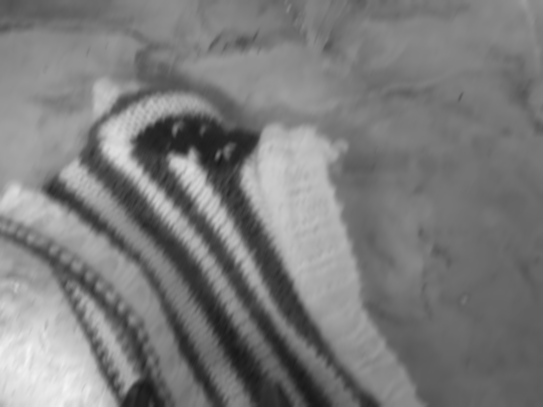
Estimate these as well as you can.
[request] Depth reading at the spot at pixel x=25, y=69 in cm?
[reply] It's about 11.3cm away.
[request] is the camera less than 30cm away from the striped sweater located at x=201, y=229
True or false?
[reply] True
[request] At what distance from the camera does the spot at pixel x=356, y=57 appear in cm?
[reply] That's 13.8cm.
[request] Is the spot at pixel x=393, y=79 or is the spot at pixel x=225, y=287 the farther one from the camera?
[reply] It's the spot at pixel x=393, y=79.
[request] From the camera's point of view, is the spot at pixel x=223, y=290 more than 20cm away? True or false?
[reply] False
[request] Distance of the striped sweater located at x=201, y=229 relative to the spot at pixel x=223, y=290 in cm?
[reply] 2.0cm
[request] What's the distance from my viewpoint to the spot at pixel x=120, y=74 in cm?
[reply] It's about 12.0cm away.
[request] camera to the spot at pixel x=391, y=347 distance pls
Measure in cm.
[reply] Estimated at 13.1cm.
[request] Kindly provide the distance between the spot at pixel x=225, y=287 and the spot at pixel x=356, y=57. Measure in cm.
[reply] Roughly 9.3cm.
